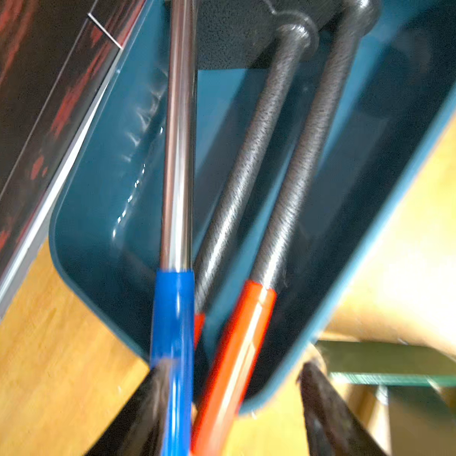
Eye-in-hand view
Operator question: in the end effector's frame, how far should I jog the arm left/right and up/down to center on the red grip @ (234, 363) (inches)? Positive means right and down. (0.2, 2.5)
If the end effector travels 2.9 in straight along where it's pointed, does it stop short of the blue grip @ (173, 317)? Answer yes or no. no
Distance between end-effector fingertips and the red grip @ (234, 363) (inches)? 3.3
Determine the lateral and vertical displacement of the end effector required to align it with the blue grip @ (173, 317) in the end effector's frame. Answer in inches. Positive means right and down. (-1.3, 1.1)
